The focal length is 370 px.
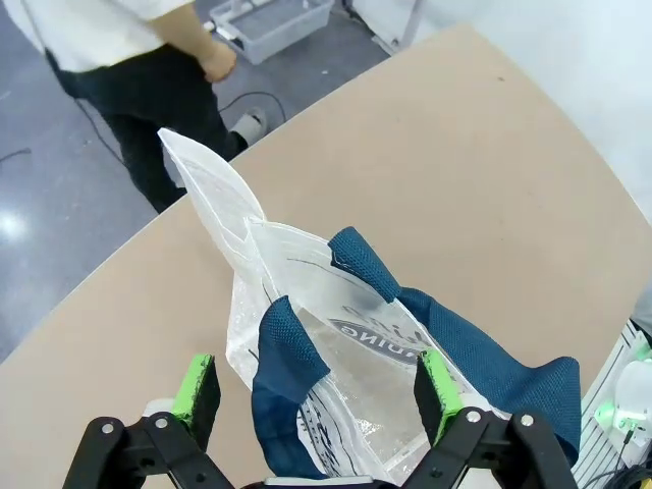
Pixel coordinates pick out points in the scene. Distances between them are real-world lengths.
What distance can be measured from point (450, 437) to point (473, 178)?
0.45 m

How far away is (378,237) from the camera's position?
17.36 inches

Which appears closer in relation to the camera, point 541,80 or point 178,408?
point 178,408

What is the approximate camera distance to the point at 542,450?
76 mm

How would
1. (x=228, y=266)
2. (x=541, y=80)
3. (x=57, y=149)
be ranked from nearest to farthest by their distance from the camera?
(x=228, y=266) → (x=541, y=80) → (x=57, y=149)

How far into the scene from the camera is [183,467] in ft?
0.26

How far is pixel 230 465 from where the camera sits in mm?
364

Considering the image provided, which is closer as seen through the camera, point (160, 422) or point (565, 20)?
point (160, 422)

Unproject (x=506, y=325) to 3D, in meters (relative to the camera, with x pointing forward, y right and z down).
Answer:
(0.423, 0.240, 0.093)

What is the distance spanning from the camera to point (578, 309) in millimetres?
432

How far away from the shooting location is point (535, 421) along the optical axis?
87mm

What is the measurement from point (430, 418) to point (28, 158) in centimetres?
210.7

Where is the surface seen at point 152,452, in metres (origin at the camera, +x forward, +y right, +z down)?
(0.088, -0.048, 0.057)

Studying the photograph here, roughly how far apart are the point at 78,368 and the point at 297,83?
1.55 meters

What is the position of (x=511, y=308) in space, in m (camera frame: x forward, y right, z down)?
(0.429, 0.250, 0.072)

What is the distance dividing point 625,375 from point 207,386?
33.13 inches

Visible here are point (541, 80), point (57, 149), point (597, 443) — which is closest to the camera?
point (597, 443)

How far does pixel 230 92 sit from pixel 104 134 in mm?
640

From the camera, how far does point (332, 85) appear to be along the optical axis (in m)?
1.61

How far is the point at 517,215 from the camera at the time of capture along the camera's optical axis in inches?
18.30

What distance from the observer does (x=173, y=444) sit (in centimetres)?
8.6

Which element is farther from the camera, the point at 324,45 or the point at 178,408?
the point at 324,45

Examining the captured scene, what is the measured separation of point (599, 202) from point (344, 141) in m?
0.43
